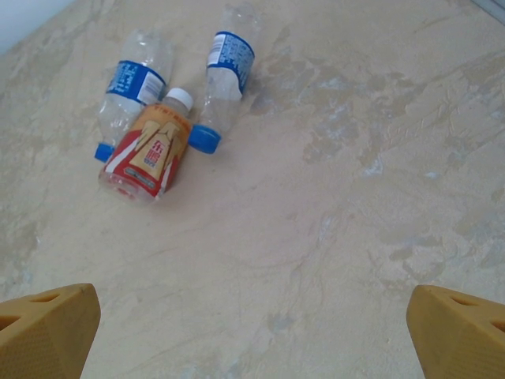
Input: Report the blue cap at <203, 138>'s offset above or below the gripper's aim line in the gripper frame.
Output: The up/down offset of the blue cap at <203, 138> from the tool axis, in the gripper frame, is 0.8 inches down.
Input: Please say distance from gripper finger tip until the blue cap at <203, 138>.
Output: That's about 9.1 inches.
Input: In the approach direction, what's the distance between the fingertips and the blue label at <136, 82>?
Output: Still 11.1 inches.
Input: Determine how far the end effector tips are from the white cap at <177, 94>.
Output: About 11.6 inches.
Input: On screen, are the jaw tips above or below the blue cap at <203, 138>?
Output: The jaw tips appear below the blue cap at <203, 138> in the picture.
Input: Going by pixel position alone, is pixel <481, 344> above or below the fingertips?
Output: Pixel <481, 344> appears below the fingertips in the picture.
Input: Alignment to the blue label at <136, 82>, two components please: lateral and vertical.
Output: The move is 5.1 inches to the left and 0.9 inches up.
